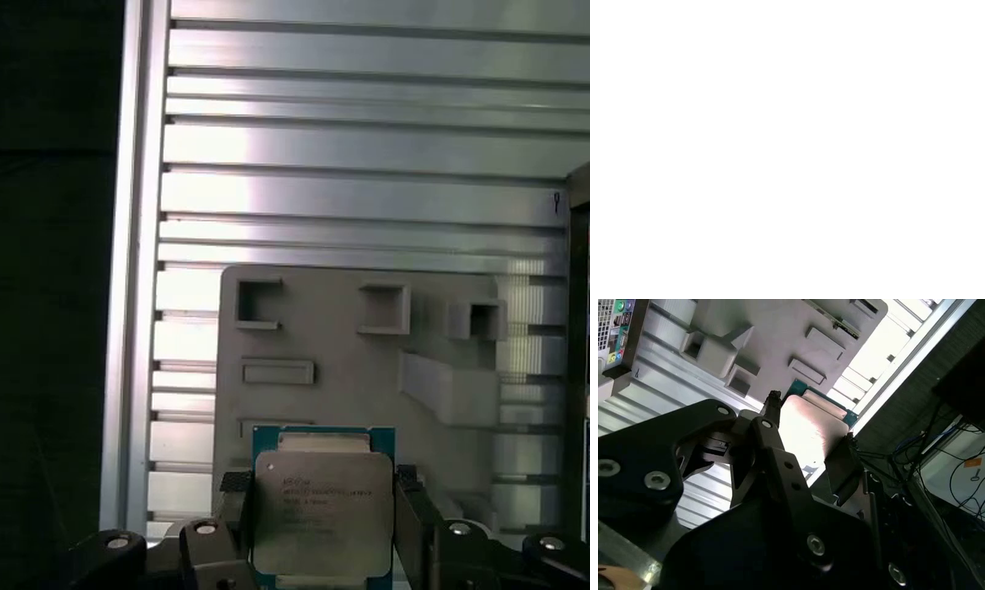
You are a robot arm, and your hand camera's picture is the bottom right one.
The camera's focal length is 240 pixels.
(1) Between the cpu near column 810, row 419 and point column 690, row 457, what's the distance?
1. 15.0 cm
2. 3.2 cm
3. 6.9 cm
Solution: 3.
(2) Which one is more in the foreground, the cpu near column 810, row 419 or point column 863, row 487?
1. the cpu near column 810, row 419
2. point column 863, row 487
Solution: 2.
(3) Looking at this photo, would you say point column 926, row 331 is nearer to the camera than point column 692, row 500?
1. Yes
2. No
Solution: 1.
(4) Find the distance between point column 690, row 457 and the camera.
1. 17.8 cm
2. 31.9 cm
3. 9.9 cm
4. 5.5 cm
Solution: 3.
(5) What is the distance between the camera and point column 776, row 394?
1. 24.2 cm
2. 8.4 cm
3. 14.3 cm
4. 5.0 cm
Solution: 3.
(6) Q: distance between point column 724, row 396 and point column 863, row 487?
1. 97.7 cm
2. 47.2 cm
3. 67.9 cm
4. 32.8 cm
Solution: 4.
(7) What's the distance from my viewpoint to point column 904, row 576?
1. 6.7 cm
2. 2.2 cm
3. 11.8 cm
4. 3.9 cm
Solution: 1.
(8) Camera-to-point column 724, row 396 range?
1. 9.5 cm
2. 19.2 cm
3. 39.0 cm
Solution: 3.
